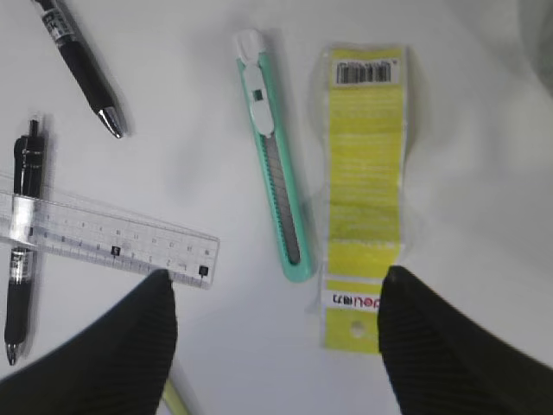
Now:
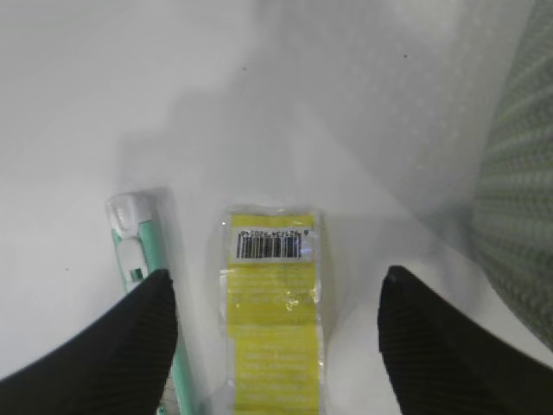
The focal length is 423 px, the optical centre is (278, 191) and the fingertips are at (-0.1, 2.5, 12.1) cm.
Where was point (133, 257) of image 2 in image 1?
[255, 80]
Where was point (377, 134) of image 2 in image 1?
out of view
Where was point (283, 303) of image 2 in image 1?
[375, 117]
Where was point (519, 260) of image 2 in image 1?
out of view
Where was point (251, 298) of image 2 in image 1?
[348, 114]
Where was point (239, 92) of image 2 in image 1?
out of view
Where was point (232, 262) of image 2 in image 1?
[332, 86]
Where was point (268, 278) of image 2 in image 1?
[363, 97]
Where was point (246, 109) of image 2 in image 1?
out of view
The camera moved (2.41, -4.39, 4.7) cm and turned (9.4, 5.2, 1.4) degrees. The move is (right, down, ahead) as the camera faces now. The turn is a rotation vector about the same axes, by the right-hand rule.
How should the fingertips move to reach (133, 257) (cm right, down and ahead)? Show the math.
Same point in image 1: (255, 80)
Lens distortion: small
Without the rotation = (255, 80) rotated by (-9.4, -5.2, -1.4) degrees = (216, 152)
Disparity in y = 152 - 257 = -105 px
Pixels from centre = 152 - 191 = -39 px
Depth = (focal length * move down - pixels from centre * move ahead) / disparity = (423 * (-4.39) - (-39) * 4.7) / (-105) = (-1856.97 - (-183.3)) / (-105) = -1673.67 / (-105) = 15.9 cm
Right of the camera = (x - centre x) * depth / focal length = (133 - 278) * 15.9 / 423 = -5.5 cm
Down from the camera = (y - centre y) * depth / focal length = (257 - 191) * 15.9 / 423 = 2.5 cm
Offset = (right, down, depth) - fingertips = (-5.5, 2.5, 15.9) - (-0.1, 2.5, 12.1) = (-5.4, 0.0, 3.8) cm
Would closing now pinch that exact spot? no
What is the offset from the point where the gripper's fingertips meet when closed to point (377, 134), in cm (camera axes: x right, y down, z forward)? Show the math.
Same point in image 1: out of view, so can't triangulate
Estimated depth ~ 17.0 cm
Right of the camera = (x - centre x) * depth / focal length = (377 - 278) * 17.0 / 423 = 4.0 cm
Down from the camera = (y - centre y) * depth / focal length = (134 - 191) * 17.0 / 423 = -2.3 cm
Offset = (right, down, depth) - fingertips = (4.0, -2.3, 17.0) - (-0.1, 2.5, 12.1) = (4.1, -4.8, 4.9) cm
Would closing now pinch that exact spot? no
